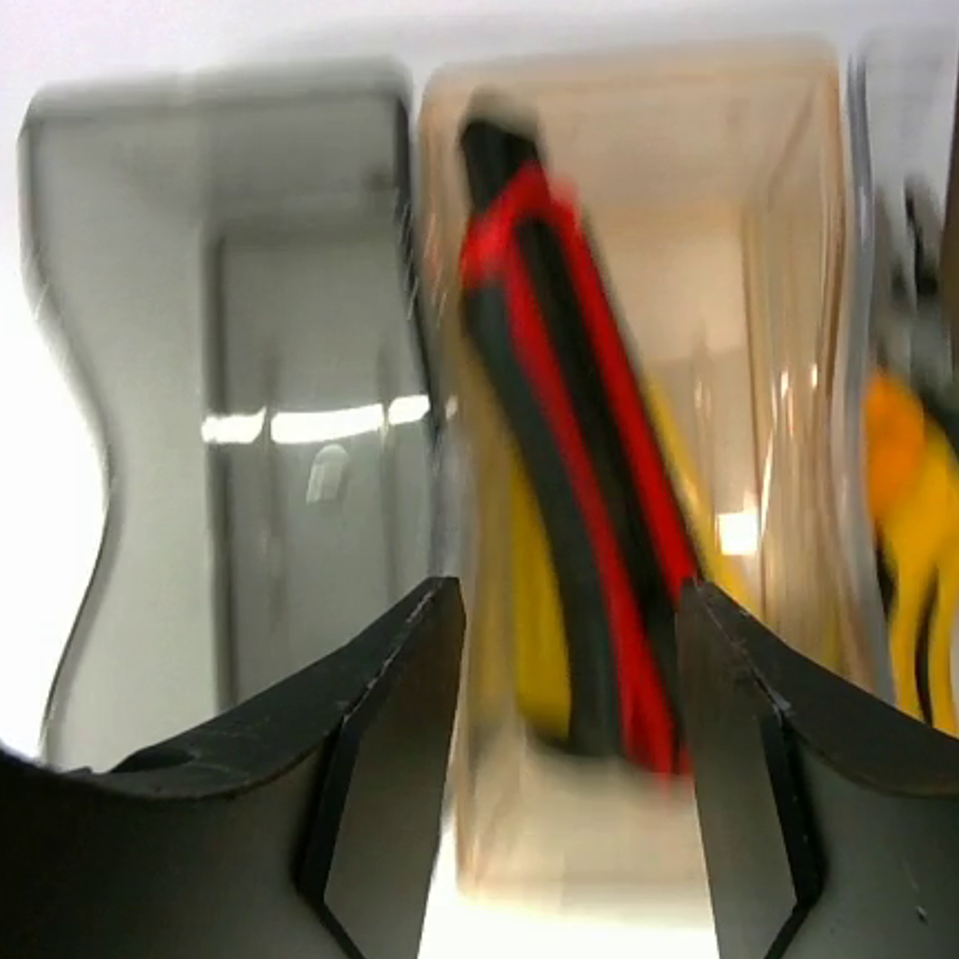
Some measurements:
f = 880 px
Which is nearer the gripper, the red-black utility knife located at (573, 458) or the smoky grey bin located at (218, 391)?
red-black utility knife

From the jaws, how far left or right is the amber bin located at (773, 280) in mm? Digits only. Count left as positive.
-53

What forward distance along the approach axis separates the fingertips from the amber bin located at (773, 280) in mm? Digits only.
105

